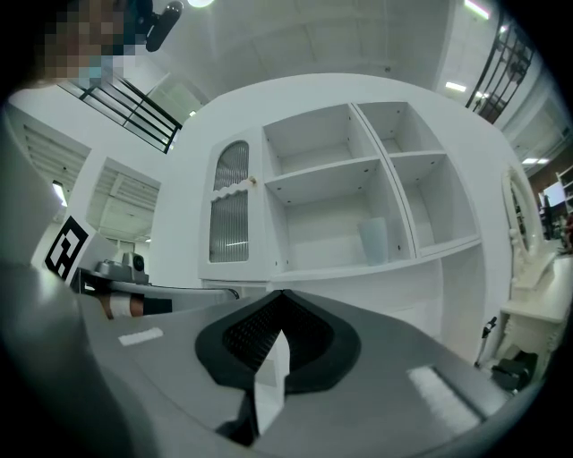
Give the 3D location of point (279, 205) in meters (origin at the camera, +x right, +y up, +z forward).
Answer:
(-0.029, 0.095, 0.576)

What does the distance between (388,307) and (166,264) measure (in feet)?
5.151

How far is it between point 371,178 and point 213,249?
0.639m

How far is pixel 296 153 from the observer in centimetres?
70.6

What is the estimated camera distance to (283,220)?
0.589 m

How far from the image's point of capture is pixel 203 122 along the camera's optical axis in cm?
131.5

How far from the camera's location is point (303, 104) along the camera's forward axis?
0.833 metres

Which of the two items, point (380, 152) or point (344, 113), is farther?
point (344, 113)

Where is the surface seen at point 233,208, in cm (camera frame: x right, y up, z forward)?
(-18.9, 6.5, 45.9)

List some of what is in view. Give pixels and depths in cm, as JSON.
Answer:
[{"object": "pale cup", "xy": [373, 239], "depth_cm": 32.0}]

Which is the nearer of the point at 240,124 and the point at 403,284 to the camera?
the point at 403,284

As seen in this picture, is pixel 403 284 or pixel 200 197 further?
pixel 200 197

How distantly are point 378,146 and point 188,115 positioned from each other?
3.903m

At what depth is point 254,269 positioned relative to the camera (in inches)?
14.88

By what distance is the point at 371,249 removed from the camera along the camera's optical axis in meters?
0.325

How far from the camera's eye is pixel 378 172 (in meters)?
0.382

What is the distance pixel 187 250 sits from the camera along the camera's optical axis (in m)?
0.859

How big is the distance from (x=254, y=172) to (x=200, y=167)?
0.925 m
